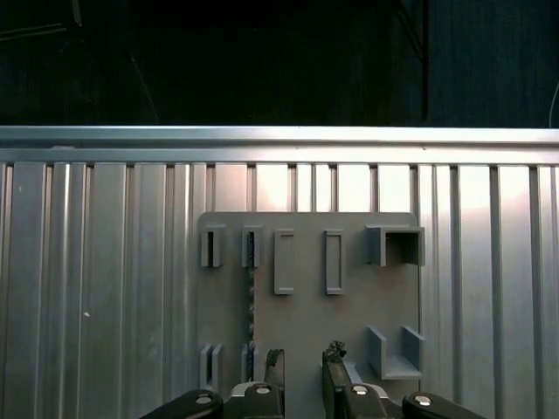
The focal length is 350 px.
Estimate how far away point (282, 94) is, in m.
1.135
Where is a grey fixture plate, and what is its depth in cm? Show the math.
Location: (325, 288)
Edge pixels: (197, 314), (418, 315)
Apparent size = √((418 - 197)² + (315 - 314)²) = 221 px
True size ≈ 20.9 cm
Distance from the camera = focal length × true size / apparent size = 350 × 20.9 / 221 = 33.1 cm
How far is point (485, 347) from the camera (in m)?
0.331
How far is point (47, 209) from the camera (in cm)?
33.2
